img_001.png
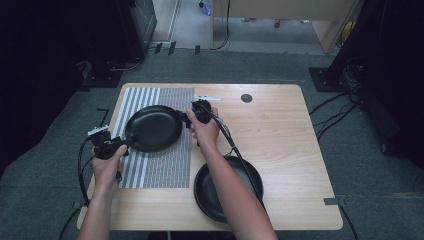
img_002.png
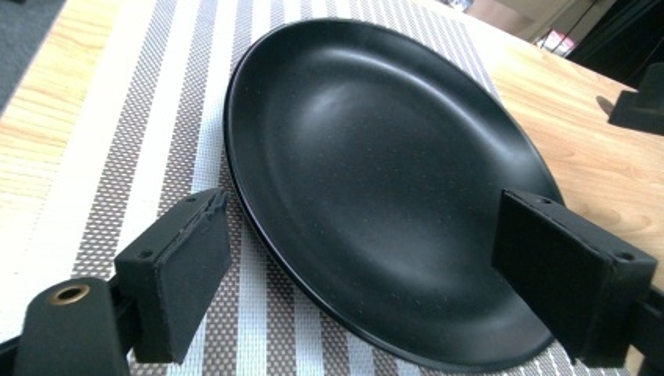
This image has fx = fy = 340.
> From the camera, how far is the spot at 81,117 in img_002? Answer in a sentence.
The spot at 81,117 in img_002 appears at a camera distance of 143 millimeters.
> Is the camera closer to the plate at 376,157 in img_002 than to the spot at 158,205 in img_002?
No
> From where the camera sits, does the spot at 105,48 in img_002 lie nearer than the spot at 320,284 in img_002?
No
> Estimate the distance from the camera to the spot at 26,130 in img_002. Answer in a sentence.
The picture puts the spot at 26,130 in img_002 at a depth of 132 millimeters.
